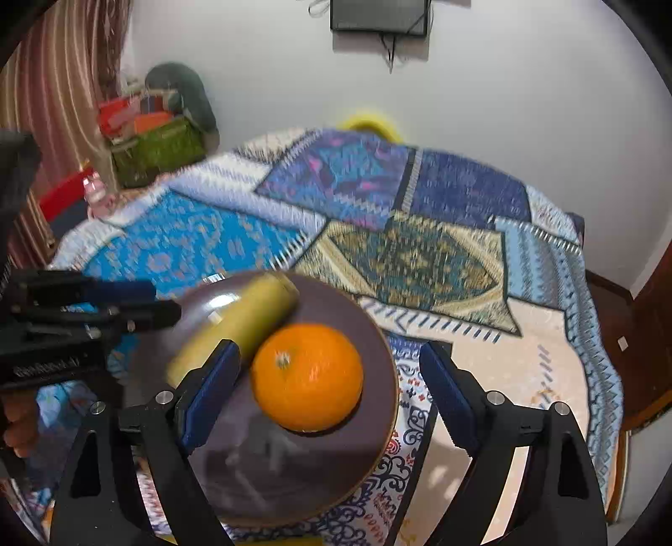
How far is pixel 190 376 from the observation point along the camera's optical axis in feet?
0.265

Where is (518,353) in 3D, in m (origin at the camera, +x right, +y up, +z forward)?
(0.167, -0.066, 0.176)

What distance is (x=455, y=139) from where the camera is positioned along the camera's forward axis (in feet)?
3.074

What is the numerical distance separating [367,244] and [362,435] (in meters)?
0.224

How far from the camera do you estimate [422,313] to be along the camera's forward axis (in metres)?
0.219

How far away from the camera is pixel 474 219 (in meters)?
0.327

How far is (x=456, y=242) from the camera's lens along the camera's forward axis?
12.15 inches

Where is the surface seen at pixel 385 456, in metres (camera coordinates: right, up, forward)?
(0.037, -0.115, 0.136)

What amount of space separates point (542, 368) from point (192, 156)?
1.710 m

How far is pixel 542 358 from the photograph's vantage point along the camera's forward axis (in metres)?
0.169

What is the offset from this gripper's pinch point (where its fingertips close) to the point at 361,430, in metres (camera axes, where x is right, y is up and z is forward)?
(0.019, -0.055, 0.007)

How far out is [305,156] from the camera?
40.1 cm

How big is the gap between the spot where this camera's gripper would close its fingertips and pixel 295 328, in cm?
2.7

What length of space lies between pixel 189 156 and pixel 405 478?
166.1cm

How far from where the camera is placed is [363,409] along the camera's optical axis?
0.476 ft

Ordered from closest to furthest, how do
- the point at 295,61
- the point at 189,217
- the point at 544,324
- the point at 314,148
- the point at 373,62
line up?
the point at 544,324, the point at 189,217, the point at 314,148, the point at 373,62, the point at 295,61

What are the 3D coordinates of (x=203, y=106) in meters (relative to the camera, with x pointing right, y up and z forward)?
(-0.687, 0.947, 1.078)

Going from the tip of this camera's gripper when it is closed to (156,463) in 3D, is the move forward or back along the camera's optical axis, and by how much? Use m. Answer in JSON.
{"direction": "back", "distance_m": 0.087}

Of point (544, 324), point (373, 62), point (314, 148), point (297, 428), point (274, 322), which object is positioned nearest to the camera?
point (297, 428)

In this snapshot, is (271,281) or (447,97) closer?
(271,281)

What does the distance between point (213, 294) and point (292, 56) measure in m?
1.248

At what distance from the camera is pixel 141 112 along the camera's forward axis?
911 mm

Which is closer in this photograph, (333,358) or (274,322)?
(333,358)

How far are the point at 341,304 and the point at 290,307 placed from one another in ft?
0.126

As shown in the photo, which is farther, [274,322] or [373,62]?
[373,62]

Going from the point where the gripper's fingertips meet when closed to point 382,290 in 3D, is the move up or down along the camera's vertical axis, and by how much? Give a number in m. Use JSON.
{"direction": "up", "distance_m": 0.025}

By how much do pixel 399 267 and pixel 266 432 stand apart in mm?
210
